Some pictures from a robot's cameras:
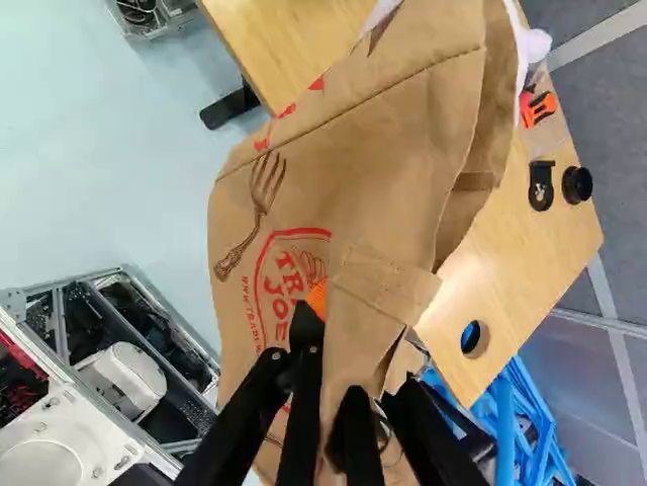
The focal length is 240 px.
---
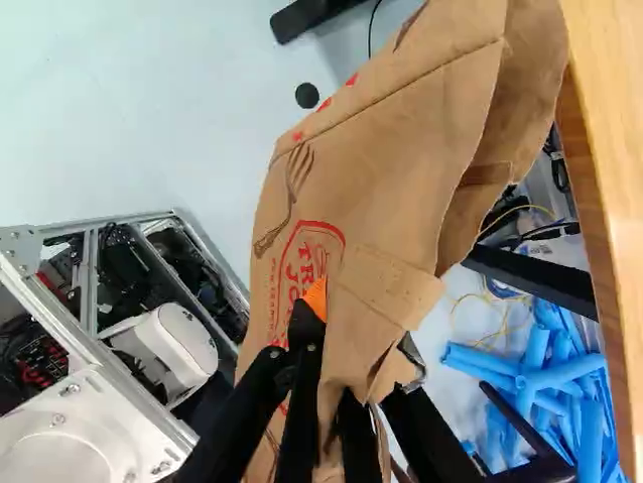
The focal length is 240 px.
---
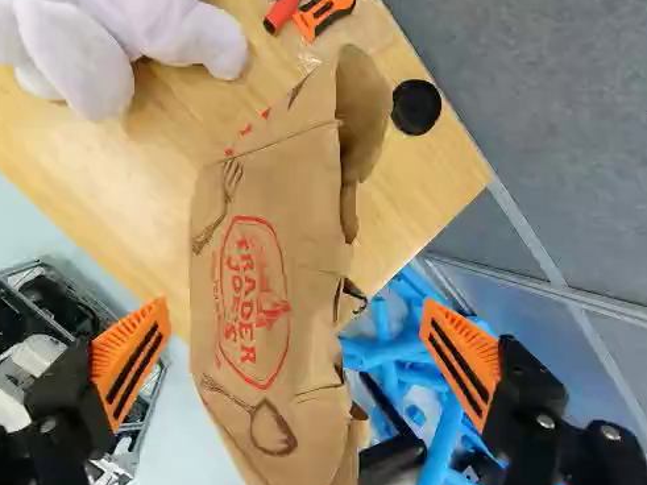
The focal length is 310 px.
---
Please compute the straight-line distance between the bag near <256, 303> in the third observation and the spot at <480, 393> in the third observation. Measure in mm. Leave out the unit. 242
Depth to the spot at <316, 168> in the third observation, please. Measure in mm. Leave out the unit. 214
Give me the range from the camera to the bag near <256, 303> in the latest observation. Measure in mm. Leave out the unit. 332
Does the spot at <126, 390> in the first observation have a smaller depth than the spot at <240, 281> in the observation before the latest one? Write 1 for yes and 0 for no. 1
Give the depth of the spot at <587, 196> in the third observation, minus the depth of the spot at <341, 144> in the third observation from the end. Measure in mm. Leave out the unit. 420
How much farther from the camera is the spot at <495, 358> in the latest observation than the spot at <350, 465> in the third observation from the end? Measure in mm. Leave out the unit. 54
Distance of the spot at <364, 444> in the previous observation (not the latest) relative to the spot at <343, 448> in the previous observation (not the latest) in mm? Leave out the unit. 8
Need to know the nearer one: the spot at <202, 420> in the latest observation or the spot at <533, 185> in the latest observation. spot at <533, 185> in the latest observation
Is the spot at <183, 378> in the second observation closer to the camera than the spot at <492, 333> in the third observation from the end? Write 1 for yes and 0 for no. 1
